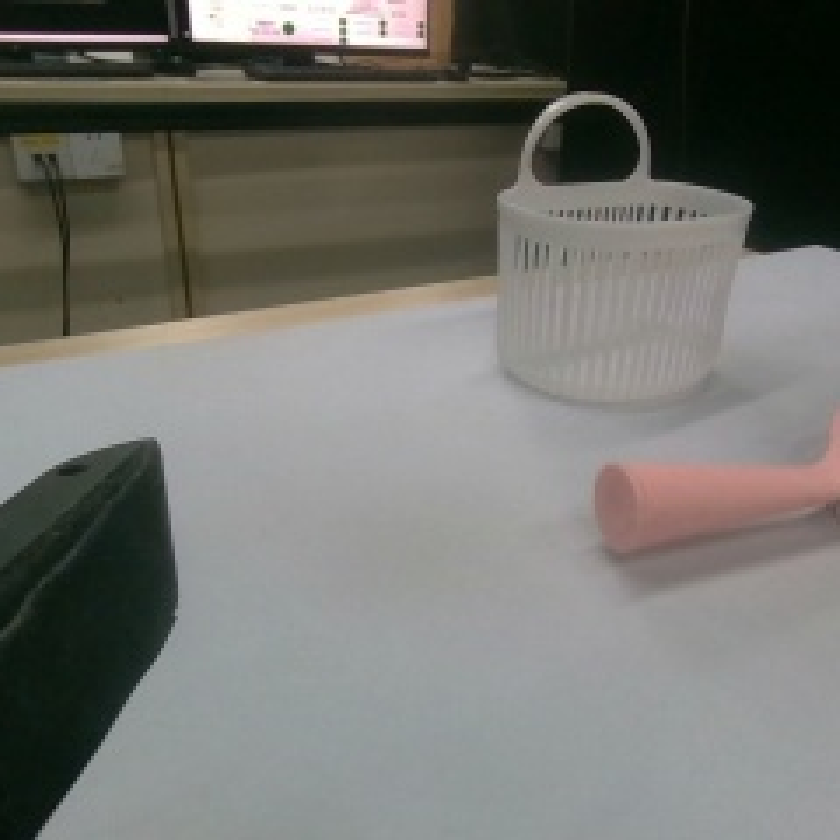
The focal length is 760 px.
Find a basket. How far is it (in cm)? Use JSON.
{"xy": [621, 250], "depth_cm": 34.2}
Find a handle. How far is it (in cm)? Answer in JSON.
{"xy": [666, 502], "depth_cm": 25.3}
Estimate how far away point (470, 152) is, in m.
1.685
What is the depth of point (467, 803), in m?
0.185
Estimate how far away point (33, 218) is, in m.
1.301
